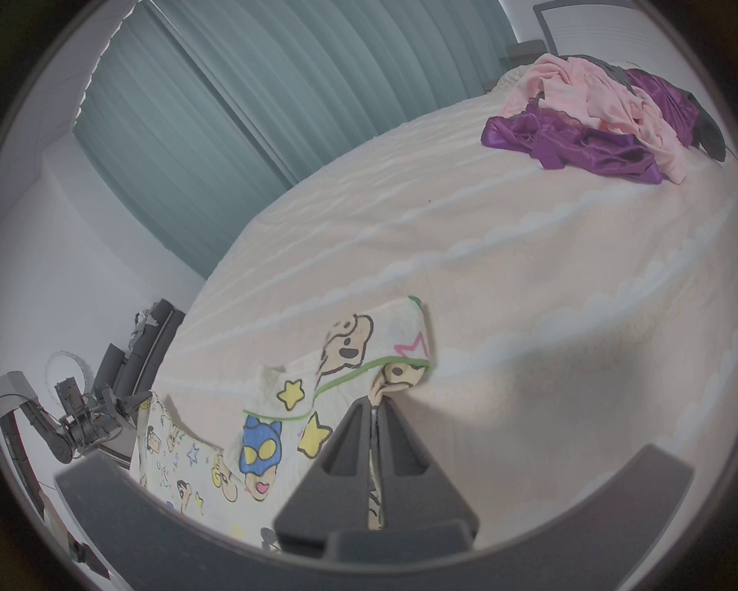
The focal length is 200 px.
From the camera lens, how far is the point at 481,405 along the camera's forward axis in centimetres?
7.2

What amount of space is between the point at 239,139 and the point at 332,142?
0.66 metres

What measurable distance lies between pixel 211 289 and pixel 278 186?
1071 millimetres

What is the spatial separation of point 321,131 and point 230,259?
96.4 cm

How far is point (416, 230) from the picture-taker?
6.60 inches

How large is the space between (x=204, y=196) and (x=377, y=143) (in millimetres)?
1530

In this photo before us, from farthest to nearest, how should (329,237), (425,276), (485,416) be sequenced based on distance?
(329,237) > (425,276) > (485,416)

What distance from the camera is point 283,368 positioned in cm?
14.9

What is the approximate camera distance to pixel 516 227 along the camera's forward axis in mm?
115

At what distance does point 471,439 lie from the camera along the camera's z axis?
0.214 feet

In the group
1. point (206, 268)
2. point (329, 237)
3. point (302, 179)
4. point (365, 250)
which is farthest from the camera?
point (206, 268)

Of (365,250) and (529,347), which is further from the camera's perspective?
(365,250)

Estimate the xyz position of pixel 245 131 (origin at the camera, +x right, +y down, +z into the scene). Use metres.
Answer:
(-0.817, -1.083, 0.927)

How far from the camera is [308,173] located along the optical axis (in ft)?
3.82

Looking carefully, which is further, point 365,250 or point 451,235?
point 365,250

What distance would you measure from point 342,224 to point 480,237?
0.18m

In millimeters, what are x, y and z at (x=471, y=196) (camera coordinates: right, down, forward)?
(95, -92, 158)

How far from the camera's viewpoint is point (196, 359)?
269mm

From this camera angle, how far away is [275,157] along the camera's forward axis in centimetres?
106.3

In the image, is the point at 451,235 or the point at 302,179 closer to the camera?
the point at 451,235

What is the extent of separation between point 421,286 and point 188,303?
2340 mm

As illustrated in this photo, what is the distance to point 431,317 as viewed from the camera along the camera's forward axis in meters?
0.11

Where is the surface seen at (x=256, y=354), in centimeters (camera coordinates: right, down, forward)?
(-11.6, 5.9, 18.2)
